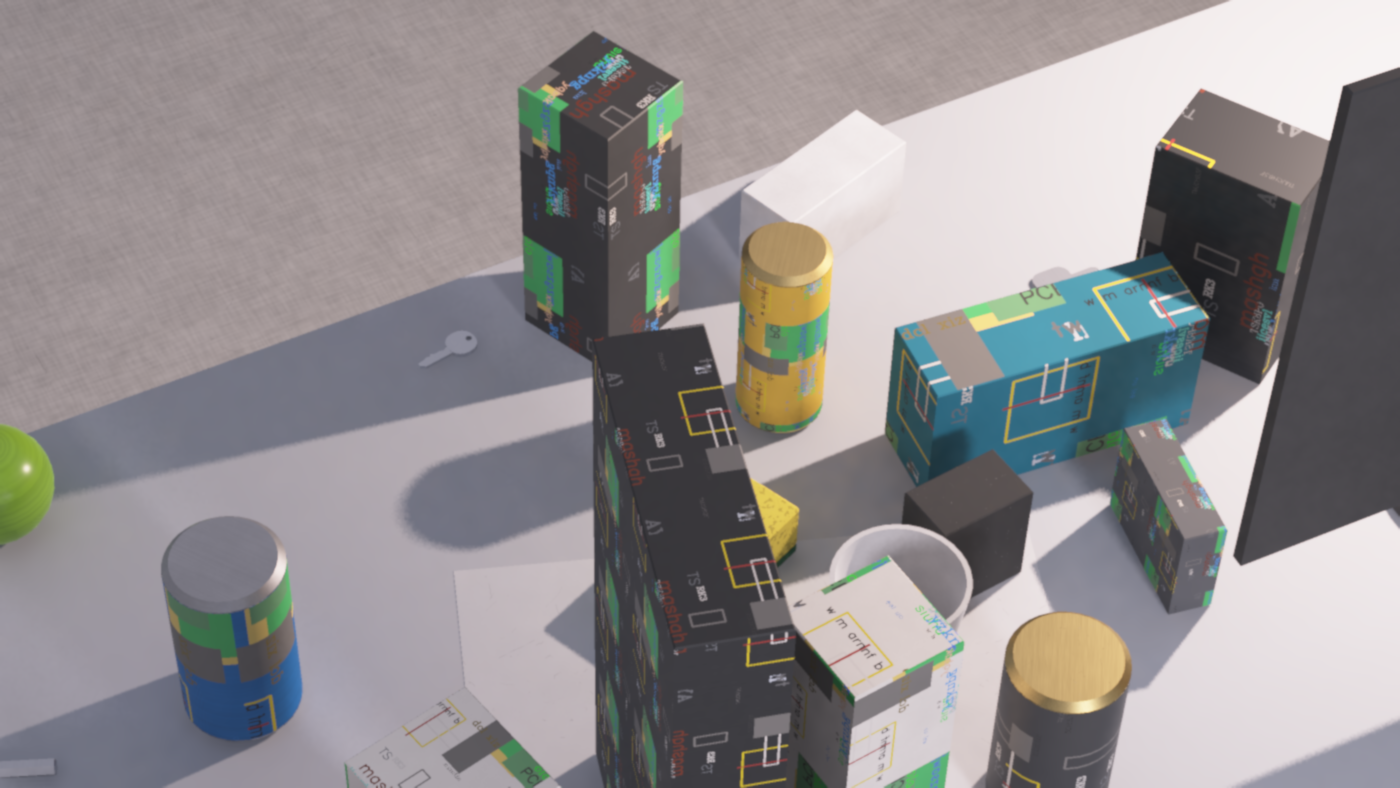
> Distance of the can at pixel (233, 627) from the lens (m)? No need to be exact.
1.6m.
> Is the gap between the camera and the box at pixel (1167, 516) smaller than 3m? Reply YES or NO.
YES.
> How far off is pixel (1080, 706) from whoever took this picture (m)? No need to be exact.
1.6m.
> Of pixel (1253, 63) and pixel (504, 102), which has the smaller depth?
Pixel (1253, 63).
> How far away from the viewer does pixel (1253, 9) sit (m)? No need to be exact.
2.1m.
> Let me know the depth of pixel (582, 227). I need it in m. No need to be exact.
1.8m.
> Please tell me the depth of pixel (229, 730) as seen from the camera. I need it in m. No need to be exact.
1.7m.
